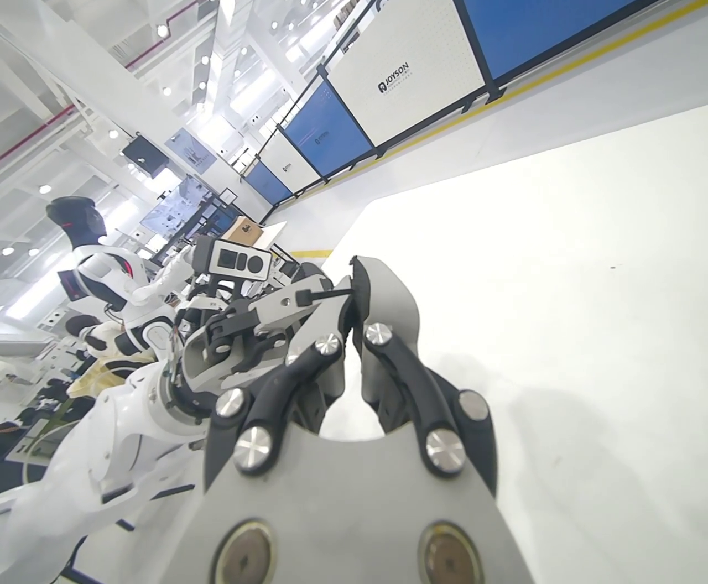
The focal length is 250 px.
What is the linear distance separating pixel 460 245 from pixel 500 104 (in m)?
2.322

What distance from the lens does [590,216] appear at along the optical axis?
275 mm

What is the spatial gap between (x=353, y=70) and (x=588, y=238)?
3.044 metres

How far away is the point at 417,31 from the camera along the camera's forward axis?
6.633ft

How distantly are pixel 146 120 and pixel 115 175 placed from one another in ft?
4.025

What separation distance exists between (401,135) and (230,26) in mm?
3558

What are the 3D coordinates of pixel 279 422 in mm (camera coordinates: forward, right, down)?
(65, -25, 40)

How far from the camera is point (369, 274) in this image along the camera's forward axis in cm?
11.4

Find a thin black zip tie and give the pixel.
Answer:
[329,293]

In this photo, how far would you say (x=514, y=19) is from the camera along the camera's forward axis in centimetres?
172.9

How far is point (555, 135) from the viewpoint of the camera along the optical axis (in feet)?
4.754

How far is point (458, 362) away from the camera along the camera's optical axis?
0.905 ft

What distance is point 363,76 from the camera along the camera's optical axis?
2498 mm

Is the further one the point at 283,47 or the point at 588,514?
the point at 283,47

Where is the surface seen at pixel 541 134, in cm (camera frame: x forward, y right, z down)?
(152.9, 104.5, -86.3)

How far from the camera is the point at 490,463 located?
0.200ft

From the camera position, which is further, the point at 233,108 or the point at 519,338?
the point at 233,108

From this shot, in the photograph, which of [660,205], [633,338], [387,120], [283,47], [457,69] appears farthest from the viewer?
[283,47]
